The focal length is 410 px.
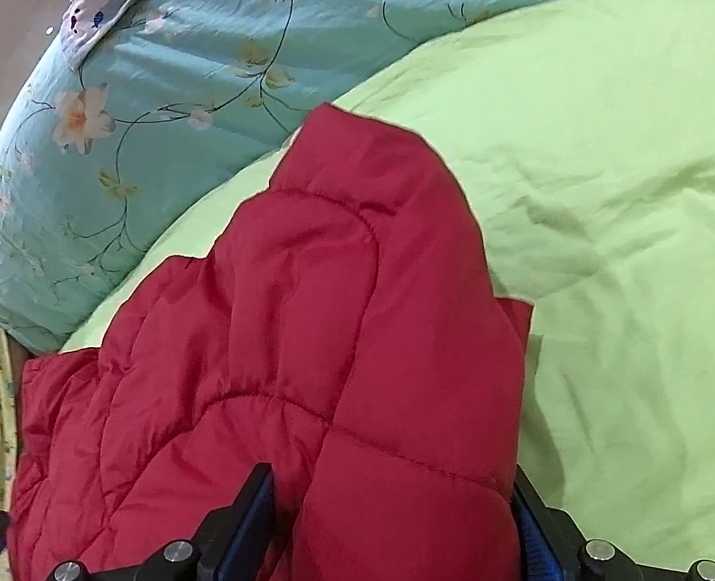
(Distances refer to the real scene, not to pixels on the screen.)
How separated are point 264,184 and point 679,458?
0.456 meters

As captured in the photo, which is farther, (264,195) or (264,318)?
(264,195)

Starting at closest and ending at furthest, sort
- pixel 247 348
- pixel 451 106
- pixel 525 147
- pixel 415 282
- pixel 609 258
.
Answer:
pixel 415 282 → pixel 247 348 → pixel 609 258 → pixel 525 147 → pixel 451 106

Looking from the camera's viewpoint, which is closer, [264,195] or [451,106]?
[264,195]

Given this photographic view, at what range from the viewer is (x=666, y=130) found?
0.182 metres

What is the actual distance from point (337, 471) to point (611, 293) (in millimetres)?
142

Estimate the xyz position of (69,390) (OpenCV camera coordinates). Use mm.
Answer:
(-258, 75, 288)

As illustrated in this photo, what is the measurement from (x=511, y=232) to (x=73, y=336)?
2.636 ft

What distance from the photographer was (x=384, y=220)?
0.475ft

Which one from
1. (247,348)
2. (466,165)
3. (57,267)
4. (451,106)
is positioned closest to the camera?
(247,348)

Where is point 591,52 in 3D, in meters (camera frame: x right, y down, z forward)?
(0.192, -0.218, 0.267)

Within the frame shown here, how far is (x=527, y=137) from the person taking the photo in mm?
254

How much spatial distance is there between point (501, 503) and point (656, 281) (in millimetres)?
128

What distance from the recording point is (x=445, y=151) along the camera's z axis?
303mm

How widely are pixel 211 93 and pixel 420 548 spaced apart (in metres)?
0.501

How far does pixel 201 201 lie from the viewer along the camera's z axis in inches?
20.65

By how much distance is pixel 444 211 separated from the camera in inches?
5.33

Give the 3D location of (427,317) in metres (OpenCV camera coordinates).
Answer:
(0.019, 0.007, 0.111)

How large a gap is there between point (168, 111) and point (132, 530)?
18.56 inches

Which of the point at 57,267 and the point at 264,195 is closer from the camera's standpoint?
the point at 264,195

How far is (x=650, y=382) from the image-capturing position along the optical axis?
124mm

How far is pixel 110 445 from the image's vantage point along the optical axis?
0.161 metres

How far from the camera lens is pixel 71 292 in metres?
0.612
